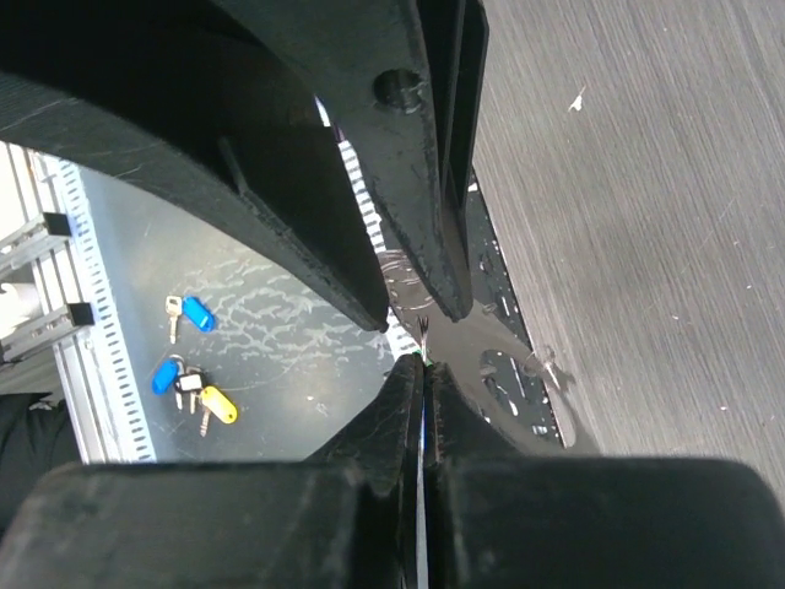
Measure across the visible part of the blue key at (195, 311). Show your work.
Actual size ~ 4.8 cm
Opposite edges: (183, 299), (213, 329)
Size in the image = sqrt((213 - 183)**2 + (329 - 299)**2) = 42 px
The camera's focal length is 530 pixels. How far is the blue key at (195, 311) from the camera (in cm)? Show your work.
Depth = focal length * actual size / size in the image = 530 * 4.8 / 42 = 60.6 cm
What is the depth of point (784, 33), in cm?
38.2
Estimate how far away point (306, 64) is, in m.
0.075
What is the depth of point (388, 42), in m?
0.073
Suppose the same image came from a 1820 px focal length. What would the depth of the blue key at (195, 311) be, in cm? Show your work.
Depth = focal length * actual size / size in the image = 1820 * 4.8 / 42 = 208.0 cm
